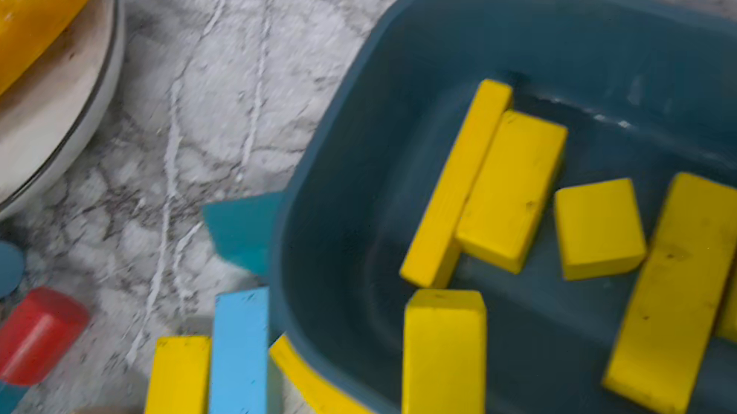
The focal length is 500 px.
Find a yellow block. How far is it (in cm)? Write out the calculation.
Location: (665, 329)
Opposite edges: (641, 404), (713, 182)
Size in pixels = √((713 − 641)² + (404 − 182)²) = 233 px
Physical size ≈ 8.9 cm
Distance from the camera = focal length × physical size / size in pixels = 500 × 8.9 / 233 = 19.1 cm
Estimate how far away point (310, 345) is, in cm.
17.1
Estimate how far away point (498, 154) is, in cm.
21.6
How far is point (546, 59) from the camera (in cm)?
22.9
